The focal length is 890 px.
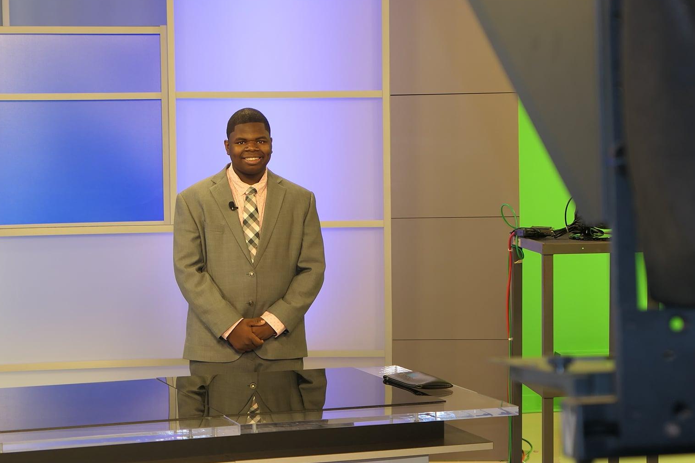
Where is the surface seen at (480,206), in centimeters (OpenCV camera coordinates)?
(71, -13, 476)

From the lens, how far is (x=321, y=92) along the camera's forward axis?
448cm

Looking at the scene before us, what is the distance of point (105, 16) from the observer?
453 cm

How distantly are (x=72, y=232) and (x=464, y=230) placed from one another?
1.99m

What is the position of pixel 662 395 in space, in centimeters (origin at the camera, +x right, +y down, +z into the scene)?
(26, 14, 73)

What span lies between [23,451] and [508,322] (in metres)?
2.88

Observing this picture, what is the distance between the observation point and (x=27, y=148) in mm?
4374

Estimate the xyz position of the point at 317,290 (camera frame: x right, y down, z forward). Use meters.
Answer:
(-0.12, 0.24, 3.57)

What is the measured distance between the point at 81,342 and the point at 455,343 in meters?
1.91

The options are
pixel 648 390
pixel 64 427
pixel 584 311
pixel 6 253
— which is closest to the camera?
pixel 648 390

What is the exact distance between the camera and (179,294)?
4.35 metres

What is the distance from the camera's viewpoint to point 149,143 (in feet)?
14.4

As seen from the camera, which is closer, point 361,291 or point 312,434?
point 312,434

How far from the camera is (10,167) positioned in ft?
14.3

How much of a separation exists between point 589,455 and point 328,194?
380cm

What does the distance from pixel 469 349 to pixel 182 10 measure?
2280mm

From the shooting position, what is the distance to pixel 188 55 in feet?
14.7

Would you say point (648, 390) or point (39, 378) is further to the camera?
point (39, 378)

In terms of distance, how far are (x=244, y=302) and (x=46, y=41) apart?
5.93 feet

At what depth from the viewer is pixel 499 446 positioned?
4.78 meters

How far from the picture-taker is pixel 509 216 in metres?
4.77

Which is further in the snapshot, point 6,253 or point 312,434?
point 6,253

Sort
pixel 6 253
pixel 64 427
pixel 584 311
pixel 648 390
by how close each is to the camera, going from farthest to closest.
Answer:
pixel 584 311 → pixel 6 253 → pixel 64 427 → pixel 648 390
